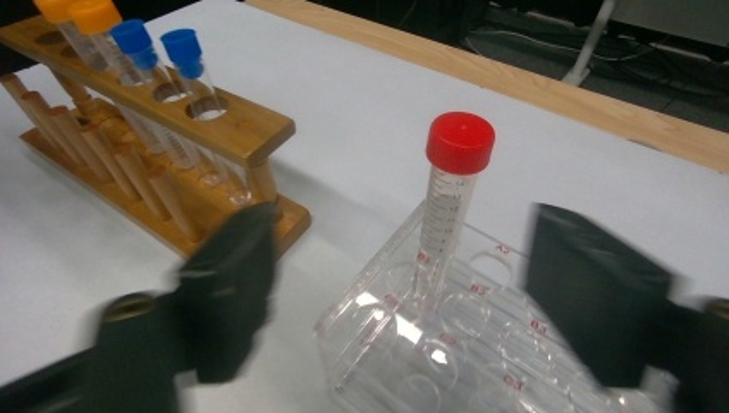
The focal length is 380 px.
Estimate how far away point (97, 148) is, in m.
0.21
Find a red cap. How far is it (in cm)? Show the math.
Pixel: (461, 136)
Endpoints: (430, 136), (490, 151)
Apparent size = sqrt((490 - 430)^2 + (151 - 136)^2) = 62 px
Physical size ≈ 1.9 cm
Distance = focal length * physical size / apparent size = 380 * 1.9 / 62 = 11.6 cm
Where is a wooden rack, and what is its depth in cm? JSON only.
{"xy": [177, 207], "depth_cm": 20.3}
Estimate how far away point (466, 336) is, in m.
0.14
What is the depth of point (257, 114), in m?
0.19
